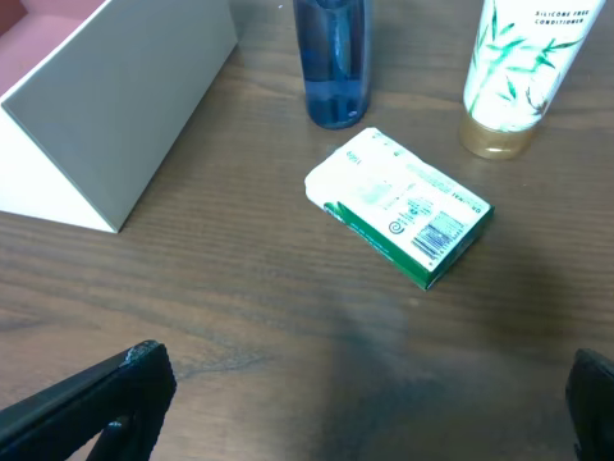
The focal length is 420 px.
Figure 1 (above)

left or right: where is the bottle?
right

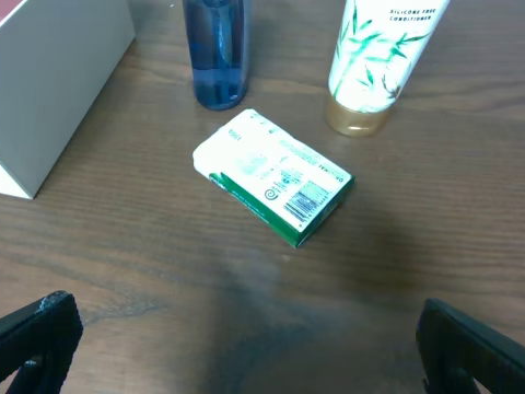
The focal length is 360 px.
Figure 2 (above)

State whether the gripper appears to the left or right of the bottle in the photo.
left

